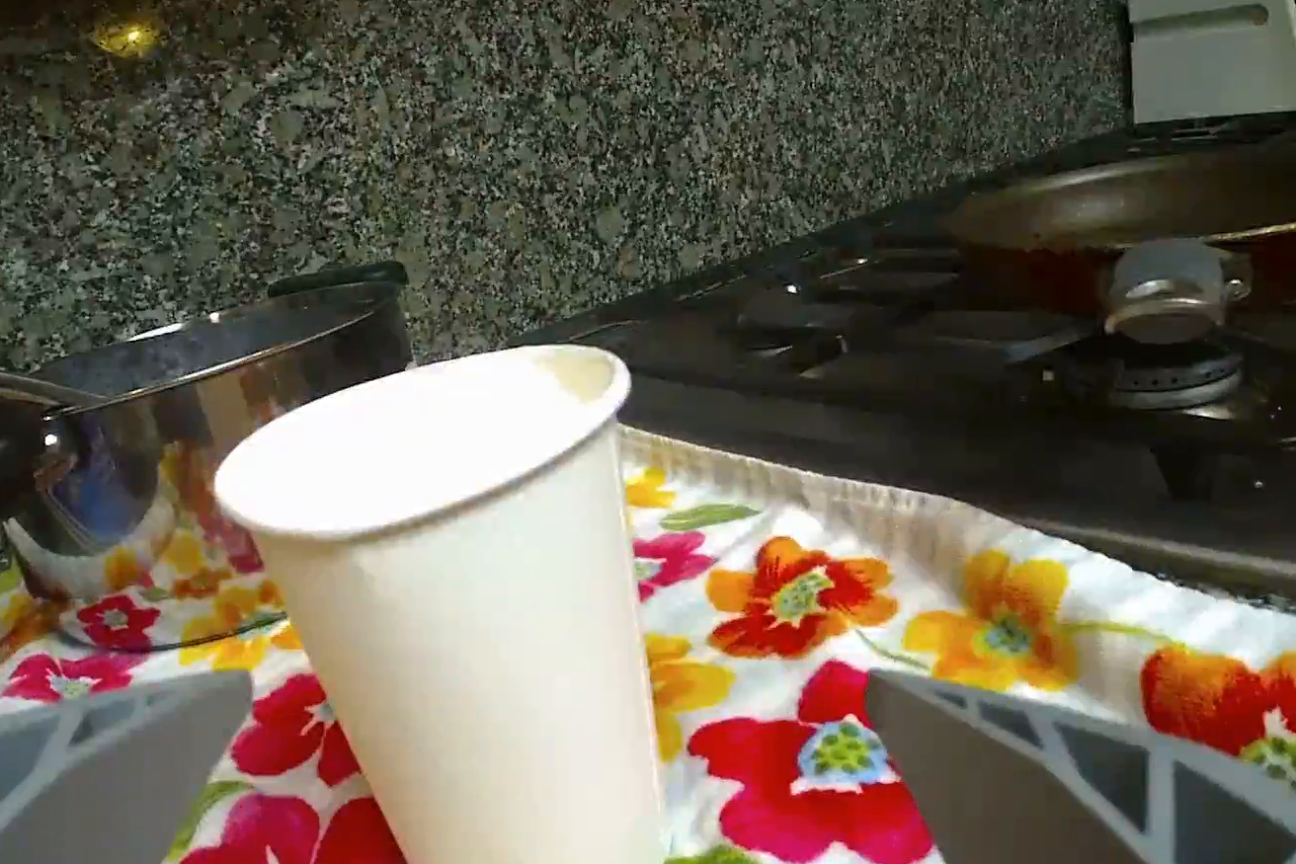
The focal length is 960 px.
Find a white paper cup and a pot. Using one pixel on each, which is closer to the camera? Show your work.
White paper cup: pixel (437, 513), depth ≈ 14.8 cm
Pot: pixel (94, 452), depth ≈ 33.3 cm
Depths: 14.8 < 33.3
Answer: white paper cup
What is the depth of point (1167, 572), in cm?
26.3
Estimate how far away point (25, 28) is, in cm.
52.3
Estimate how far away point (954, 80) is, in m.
0.95
